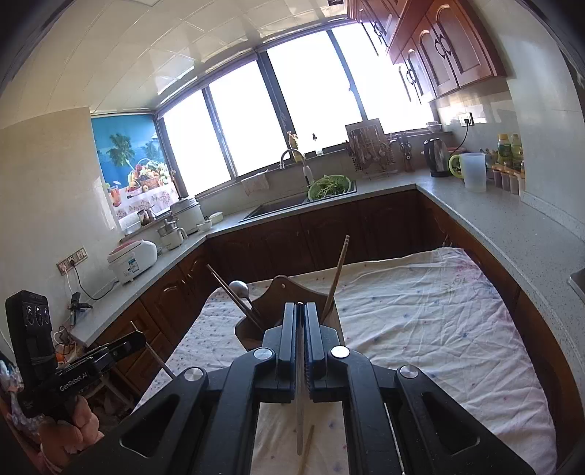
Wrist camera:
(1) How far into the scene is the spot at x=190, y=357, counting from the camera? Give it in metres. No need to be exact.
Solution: From where the picture was taken, the spot at x=190, y=357 is about 0.48 m away.
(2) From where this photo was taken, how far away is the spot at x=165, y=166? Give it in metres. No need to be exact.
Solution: The spot at x=165, y=166 has a depth from the camera of 2.02 m.
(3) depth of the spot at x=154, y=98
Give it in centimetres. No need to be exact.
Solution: The distance between the lens and the spot at x=154, y=98 is 162 cm.
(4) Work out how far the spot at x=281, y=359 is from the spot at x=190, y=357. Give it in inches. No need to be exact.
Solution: The segment joining the spot at x=281, y=359 and the spot at x=190, y=357 has a length of 21 in.
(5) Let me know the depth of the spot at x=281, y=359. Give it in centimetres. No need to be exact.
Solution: From the viewpoint of this photo, the spot at x=281, y=359 is 7 cm away.
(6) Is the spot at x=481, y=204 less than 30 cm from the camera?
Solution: No
